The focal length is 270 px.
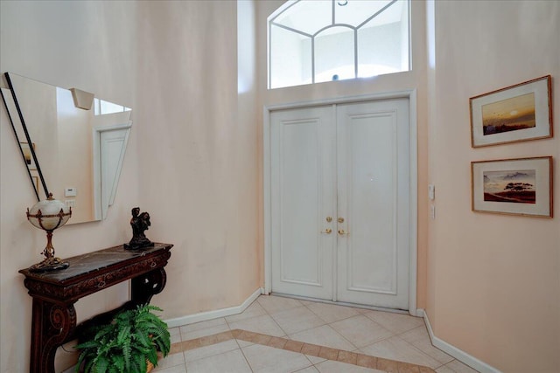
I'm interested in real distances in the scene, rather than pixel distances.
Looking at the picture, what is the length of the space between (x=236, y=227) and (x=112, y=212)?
1.19 m

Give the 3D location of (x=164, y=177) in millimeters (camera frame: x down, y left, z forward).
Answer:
(-87, 1146, 2672)

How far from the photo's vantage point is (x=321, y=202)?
3.24m

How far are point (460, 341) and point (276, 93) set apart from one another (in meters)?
3.07

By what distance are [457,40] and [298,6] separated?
2019 millimetres

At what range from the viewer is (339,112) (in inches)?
124

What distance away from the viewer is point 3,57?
64.1 inches

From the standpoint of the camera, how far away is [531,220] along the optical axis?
1.73 metres

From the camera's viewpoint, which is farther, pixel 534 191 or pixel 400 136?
pixel 400 136

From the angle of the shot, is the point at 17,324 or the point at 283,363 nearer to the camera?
the point at 17,324

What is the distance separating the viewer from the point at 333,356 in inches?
87.0

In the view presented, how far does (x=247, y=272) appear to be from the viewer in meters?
3.16

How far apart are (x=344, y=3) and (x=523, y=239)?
3.00 metres

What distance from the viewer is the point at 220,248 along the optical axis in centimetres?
289

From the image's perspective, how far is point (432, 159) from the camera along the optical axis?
2.47 metres

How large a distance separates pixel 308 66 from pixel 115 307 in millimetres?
3282

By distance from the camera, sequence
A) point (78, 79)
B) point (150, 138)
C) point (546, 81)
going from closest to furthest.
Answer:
point (546, 81), point (78, 79), point (150, 138)

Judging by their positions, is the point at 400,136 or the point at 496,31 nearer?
the point at 496,31

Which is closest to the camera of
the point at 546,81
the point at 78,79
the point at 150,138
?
the point at 546,81

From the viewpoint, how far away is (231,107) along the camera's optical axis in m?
2.91

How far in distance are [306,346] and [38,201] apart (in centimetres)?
233

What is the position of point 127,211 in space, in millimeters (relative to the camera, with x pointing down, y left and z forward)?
(238, 1434, 2520)

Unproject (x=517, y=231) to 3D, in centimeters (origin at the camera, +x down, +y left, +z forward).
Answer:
(30, -159, 180)
